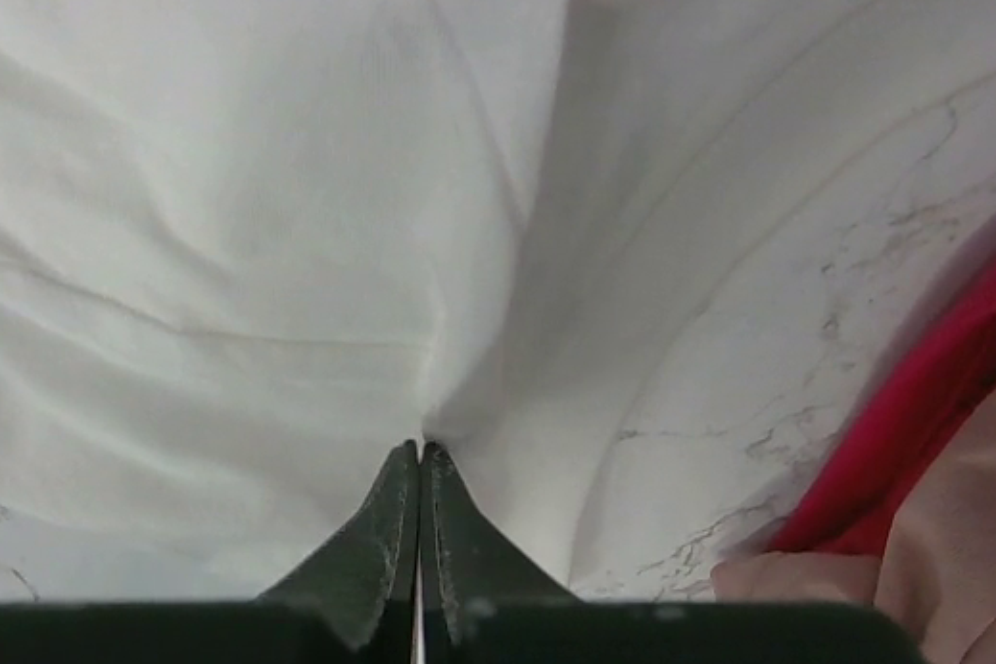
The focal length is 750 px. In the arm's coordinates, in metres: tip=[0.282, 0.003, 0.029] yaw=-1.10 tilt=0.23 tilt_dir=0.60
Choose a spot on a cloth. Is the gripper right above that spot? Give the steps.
Cloth: at (960, 578)
Where the gripper would land: (423, 409)
Gap right in the image ~ 0.097 m
Gap up in the image ~ -0.005 m
Image right, in the arm's axes = (cos(yaw), sin(yaw)) = (cos(-1.10), sin(-1.10)) = (0.454, -0.891)
Image up, in the arm's axes = (-sin(yaw), cos(yaw)) = (0.891, 0.454)
Move = gap right * image right + gap up * image up = 0.097 * (0.454, -0.891) + (-0.005) * (0.891, 0.454) = (0.040, -0.089) m
New position = tip + move = (0.282, 0.003) + (0.040, -0.089) = (0.322, -0.086) m
Distance to move = sqrt(0.040**2 + (-0.089)**2) = 0.098 m
Lined up (within 0.02 m)? 0.098 >= 0.02, so no
